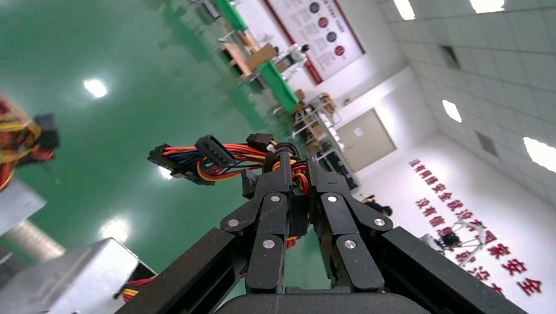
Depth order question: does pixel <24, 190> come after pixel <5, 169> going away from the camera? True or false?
True.
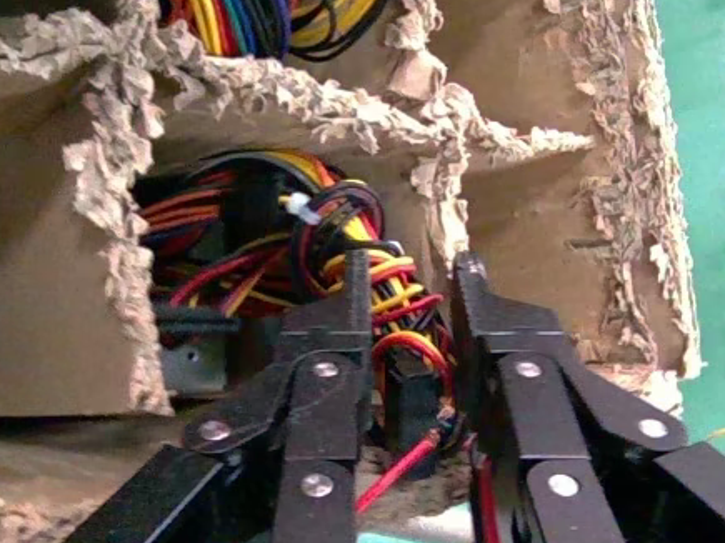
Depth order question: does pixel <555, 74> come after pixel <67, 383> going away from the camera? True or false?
True.
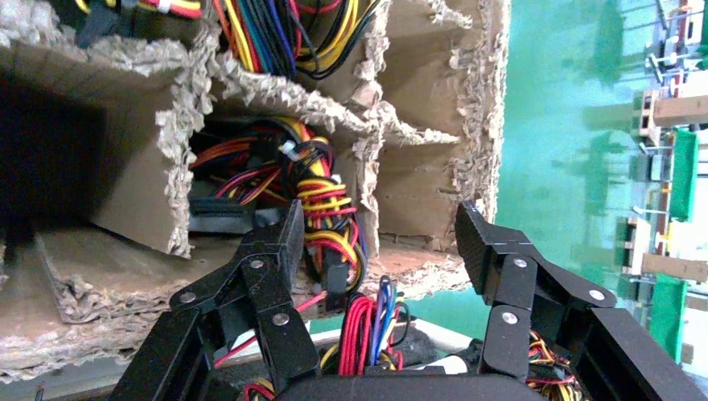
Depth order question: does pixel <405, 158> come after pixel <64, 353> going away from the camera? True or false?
True.
